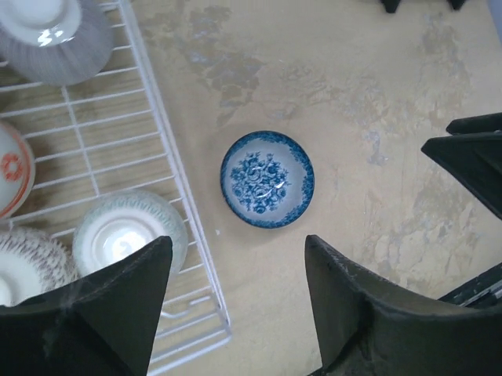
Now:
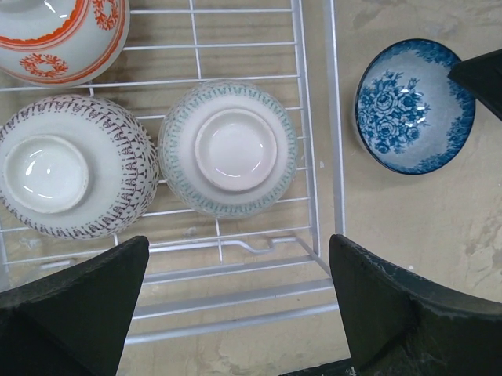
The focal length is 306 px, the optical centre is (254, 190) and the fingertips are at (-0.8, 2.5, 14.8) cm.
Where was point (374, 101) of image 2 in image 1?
[245, 175]
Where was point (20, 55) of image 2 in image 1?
out of view
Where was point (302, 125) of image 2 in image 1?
[186, 210]
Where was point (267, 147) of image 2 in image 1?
[147, 240]
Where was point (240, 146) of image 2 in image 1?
[126, 244]
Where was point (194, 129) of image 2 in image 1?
[90, 240]
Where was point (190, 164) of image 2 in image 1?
[93, 265]
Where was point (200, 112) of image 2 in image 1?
[93, 227]
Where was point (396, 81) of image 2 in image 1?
[257, 158]
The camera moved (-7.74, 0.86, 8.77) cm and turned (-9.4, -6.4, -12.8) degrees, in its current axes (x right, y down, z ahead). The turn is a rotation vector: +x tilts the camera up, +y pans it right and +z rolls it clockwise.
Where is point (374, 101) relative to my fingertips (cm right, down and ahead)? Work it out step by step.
Match in image 1: (245, 175)
Lens distortion: small
With the camera's turn undone = (245, 175) rotated by (9.4, 6.4, 12.8) degrees = (289, 126)
Parallax in x = 289 − 374 = -85 px
Pixels from centre = 289 − 254 = 35 px
Depth = (focal length × move right − pixels from centre × move ahead) ÷ parallax = (306 × (-7.74) − 35 × 8.77) ÷ (-85) = (-2368.44 − 306.95) ÷ (-85) = -2675.39 ÷ (-85) = 31.5 cm
Right of the camera = (x − centre x) × depth ÷ focal length = (374 − 254) × 31.5 ÷ 306 = 12.4 cm
Down from the camera = (y − centre y) × depth ÷ focal length = (101 − 190) × 31.5 ÷ 306 = -9.2 cm
Offset = (right, down, depth) − fingertips = (12.4, -9.2, 31.5) − (-0.8, 2.5, 14.8) = (13.2, -11.7, 16.7) cm
Between the fingers? no
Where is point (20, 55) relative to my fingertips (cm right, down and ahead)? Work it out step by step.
Match in image 1: out of view, so can't triangulate
Depth by eye ≈ 19.2 cm
Right of the camera ≈ -14.9 cm
Down from the camera ≈ -8.6 cm
Offset = (right, down, depth) − fingertips = (-14.9, -8.6, 19.2) − (-0.8, 2.5, 14.8) = (-14.1, -11.1, 4.4) cm
Between the fingers? no
